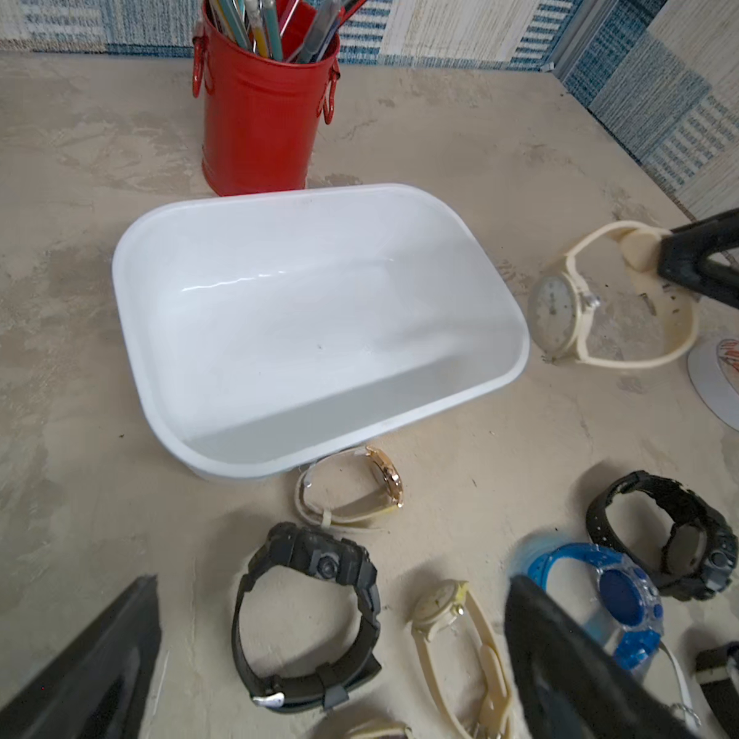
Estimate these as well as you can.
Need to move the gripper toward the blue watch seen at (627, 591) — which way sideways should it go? right
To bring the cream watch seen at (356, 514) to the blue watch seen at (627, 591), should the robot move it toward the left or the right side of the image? right
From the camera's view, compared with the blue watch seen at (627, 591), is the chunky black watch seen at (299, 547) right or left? left
